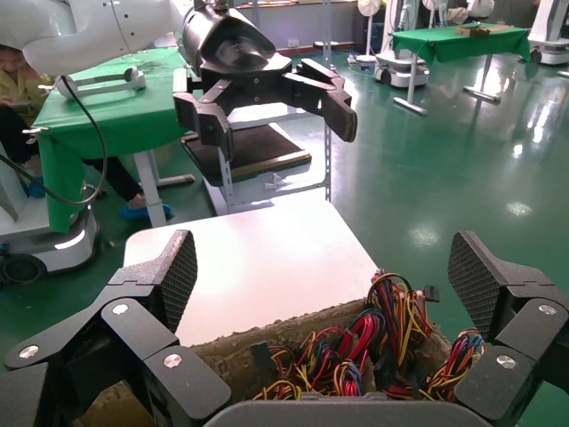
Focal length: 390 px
how far away is point x=556, y=22 from the camera in this shot
Answer:
4.07 meters.
depth from camera for point x=5, y=325
Answer:
1.60 meters.
what's the real distance point x=523, y=276 to point x=556, y=22
Answer:
5.30 meters.
What depth does the camera see point x=431, y=273 at?
Answer:
1.65 meters.
Could you check which is nearer to the camera, point x=410, y=42 or point x=499, y=190?
Answer:
Point x=499, y=190.
